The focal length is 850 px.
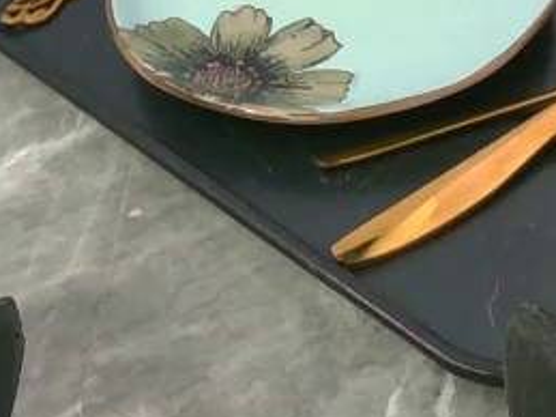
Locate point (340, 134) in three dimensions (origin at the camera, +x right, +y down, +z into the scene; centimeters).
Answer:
(2.4, -2.9, 32.9)

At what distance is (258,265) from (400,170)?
0.211 ft

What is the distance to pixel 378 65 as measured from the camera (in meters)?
0.343

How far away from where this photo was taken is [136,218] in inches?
12.63

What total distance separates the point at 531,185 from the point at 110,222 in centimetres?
15.6

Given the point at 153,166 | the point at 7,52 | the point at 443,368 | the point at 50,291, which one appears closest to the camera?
the point at 443,368

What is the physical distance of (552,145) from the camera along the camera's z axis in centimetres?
31.4

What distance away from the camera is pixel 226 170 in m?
0.327

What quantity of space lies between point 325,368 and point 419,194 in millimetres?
72

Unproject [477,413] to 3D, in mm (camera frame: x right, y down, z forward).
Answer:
(60, 62, 254)

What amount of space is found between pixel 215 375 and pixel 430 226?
89 mm

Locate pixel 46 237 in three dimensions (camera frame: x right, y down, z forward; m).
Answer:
(-0.088, 0.011, 0.321)

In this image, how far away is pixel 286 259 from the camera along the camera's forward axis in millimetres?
300

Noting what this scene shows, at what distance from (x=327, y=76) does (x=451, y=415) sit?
0.148 metres

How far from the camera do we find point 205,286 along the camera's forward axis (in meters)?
0.297

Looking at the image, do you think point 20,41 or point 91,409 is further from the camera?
point 20,41

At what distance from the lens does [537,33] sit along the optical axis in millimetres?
350

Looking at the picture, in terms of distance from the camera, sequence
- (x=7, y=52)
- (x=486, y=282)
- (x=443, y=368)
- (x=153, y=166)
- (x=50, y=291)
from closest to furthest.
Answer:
(x=443, y=368), (x=486, y=282), (x=50, y=291), (x=153, y=166), (x=7, y=52)

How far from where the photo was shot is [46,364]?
0.286m

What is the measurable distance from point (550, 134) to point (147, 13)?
0.179 meters

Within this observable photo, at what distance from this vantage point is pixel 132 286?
0.989 feet

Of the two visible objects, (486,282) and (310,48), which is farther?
(310,48)

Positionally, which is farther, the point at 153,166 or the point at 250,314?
the point at 153,166
